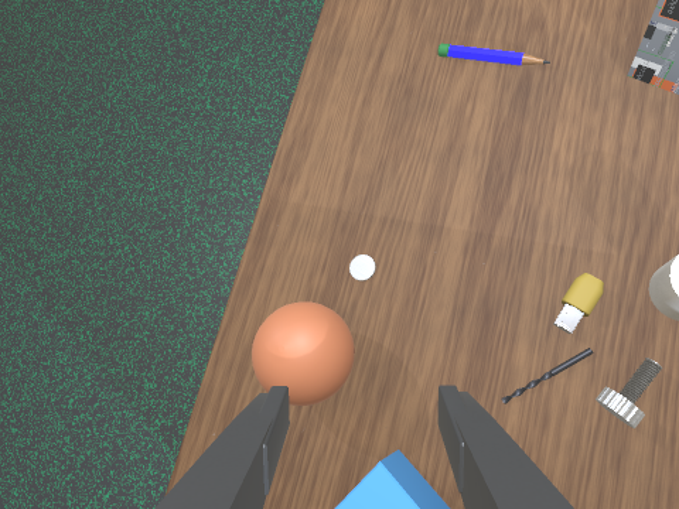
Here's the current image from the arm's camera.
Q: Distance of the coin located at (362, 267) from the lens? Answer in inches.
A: ~13.3 in
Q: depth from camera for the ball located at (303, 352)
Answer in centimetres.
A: ~27.0 cm
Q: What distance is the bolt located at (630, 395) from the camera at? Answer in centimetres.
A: ~25.0 cm
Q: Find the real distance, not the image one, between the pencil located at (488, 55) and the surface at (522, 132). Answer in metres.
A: ~0.068 m
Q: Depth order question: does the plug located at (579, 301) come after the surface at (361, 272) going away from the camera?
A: no
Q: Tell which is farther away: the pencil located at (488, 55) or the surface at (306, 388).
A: the pencil located at (488, 55)
